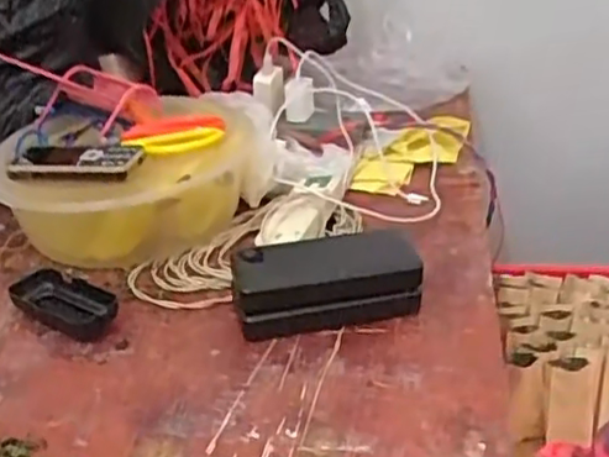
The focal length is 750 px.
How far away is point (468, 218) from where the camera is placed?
785mm

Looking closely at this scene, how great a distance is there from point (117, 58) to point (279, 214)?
40.0cm

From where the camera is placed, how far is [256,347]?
615mm

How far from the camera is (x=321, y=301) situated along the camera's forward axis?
61.9 centimetres

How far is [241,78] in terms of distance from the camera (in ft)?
3.533

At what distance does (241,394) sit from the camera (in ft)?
1.847

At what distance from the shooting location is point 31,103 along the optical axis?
0.851m

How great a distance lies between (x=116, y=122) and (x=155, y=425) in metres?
0.398

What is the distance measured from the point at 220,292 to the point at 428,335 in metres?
0.188

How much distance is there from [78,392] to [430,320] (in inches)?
11.57

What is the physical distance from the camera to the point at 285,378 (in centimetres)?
57.8

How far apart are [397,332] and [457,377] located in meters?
0.067

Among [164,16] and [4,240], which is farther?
[164,16]

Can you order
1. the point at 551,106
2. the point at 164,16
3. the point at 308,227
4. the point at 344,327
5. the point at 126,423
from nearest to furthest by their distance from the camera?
the point at 126,423 → the point at 344,327 → the point at 308,227 → the point at 551,106 → the point at 164,16

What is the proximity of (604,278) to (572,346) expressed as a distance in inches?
6.22

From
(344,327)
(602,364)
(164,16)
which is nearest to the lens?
(344,327)

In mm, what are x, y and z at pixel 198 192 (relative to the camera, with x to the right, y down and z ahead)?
(-100, -33, 706)

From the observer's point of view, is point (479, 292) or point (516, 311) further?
point (516, 311)

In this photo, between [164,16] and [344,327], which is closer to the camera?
[344,327]

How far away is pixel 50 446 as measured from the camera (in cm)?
52.4

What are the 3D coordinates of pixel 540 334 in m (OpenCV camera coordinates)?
(0.268, 0.123, 0.888)

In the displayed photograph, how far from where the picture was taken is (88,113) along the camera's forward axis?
2.795 feet

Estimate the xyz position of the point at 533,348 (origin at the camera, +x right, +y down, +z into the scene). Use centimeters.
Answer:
(25.4, 13.7, 86.5)
